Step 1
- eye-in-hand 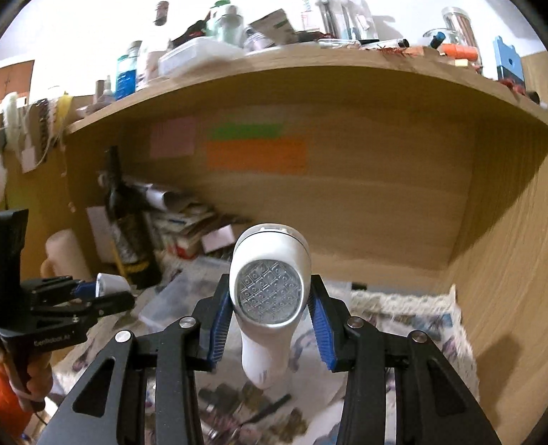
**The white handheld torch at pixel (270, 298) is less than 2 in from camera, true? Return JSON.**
{"result": false}

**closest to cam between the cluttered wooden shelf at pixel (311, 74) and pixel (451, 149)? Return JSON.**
{"result": "cluttered wooden shelf at pixel (311, 74)"}

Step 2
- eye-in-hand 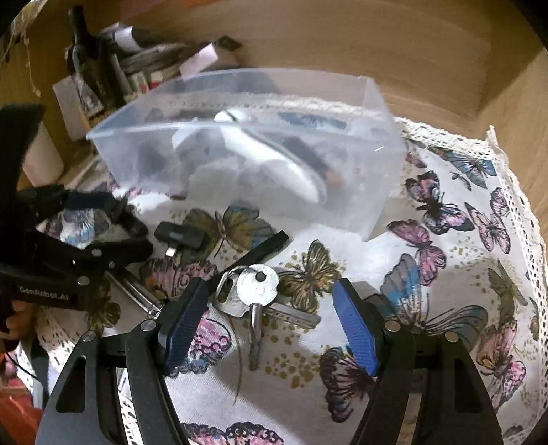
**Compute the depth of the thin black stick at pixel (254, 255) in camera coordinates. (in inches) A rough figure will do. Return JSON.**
{"result_in": 5}

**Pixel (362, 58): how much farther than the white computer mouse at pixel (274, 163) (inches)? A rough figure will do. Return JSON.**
{"result_in": 5}

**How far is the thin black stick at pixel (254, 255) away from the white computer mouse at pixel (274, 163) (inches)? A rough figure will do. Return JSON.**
{"result_in": 2}

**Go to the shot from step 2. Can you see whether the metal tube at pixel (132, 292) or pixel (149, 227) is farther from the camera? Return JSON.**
{"result": "pixel (149, 227)"}

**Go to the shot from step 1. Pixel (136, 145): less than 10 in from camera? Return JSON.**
{"result": false}

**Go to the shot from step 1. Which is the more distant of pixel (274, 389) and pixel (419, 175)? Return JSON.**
{"result": "pixel (419, 175)"}

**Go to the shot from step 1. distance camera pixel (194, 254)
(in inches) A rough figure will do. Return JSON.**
{"result_in": 17}

